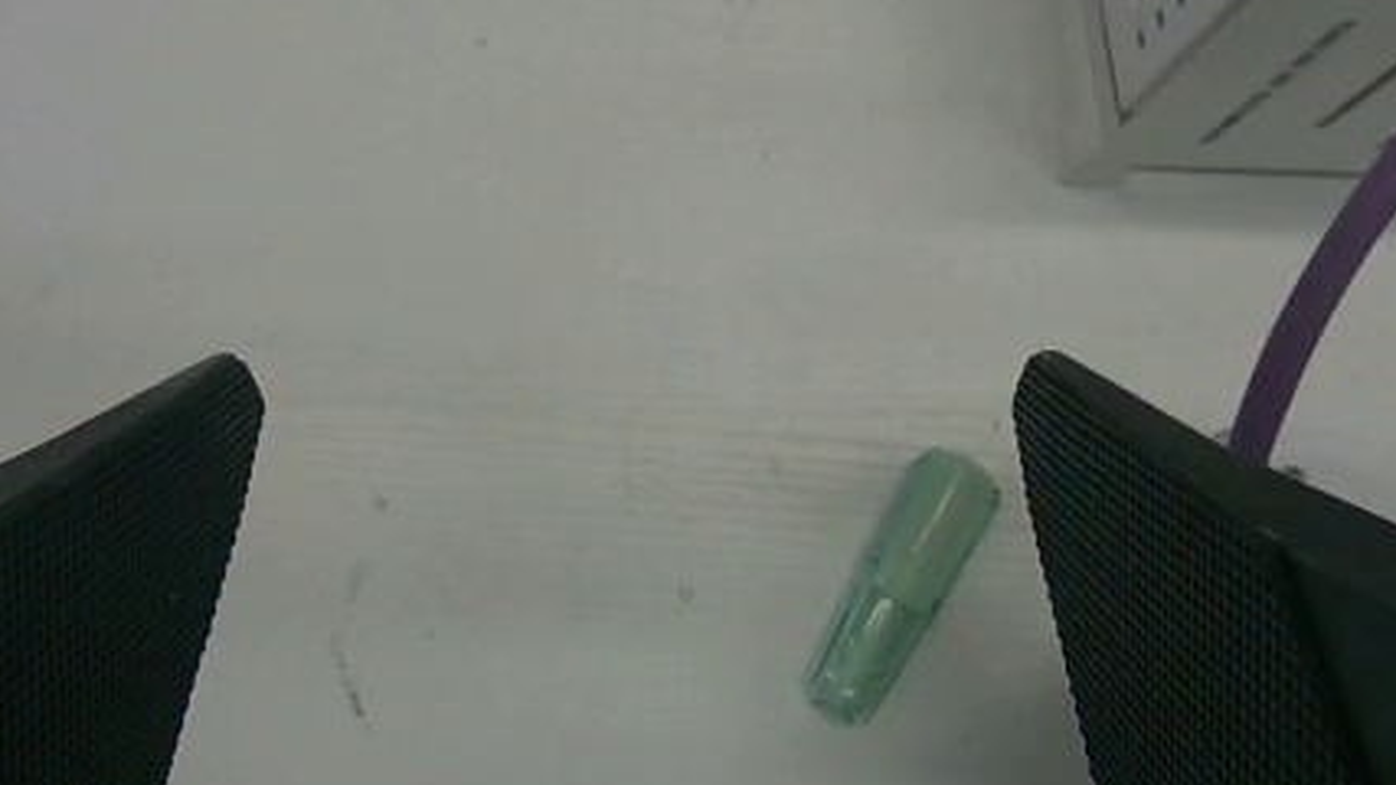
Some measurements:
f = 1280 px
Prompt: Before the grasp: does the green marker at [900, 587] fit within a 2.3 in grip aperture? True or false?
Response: True

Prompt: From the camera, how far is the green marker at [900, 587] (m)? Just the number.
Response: 0.369

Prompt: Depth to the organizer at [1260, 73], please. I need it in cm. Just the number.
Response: 36.0

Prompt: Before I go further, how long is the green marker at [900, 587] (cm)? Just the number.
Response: 8.5

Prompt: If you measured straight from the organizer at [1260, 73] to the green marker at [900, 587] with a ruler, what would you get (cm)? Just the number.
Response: 17.9

